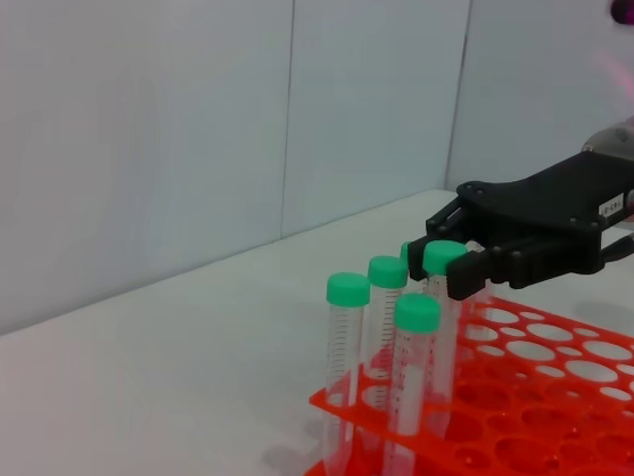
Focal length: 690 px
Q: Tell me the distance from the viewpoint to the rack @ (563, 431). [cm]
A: About 34.2 cm from the camera.
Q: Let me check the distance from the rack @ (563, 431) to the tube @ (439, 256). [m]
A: It's about 0.105 m.
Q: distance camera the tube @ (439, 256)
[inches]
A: Roughly 13.8 in from the viewpoint.
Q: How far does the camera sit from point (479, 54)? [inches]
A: Approximately 38.0 in.
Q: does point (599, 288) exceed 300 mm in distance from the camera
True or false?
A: True.
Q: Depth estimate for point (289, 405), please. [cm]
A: Looks like 43.8 cm.
